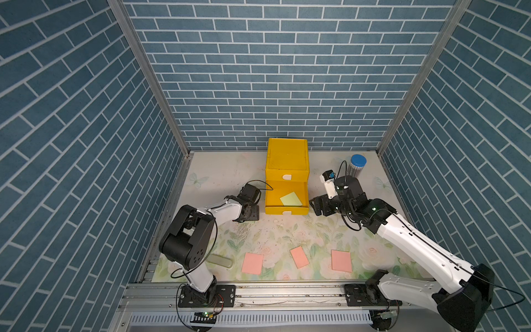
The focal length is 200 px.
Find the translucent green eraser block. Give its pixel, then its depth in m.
(227, 262), 0.800 m
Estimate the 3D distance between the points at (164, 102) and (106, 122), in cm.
35.5
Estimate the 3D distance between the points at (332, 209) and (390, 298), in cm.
30.9
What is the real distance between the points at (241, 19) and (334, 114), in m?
0.602
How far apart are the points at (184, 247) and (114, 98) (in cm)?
60.6
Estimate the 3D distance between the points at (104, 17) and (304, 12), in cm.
68.3
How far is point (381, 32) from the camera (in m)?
0.794
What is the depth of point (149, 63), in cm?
86.7
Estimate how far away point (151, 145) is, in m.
0.923
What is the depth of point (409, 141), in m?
1.014
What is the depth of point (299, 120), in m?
1.107
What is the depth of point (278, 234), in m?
0.912
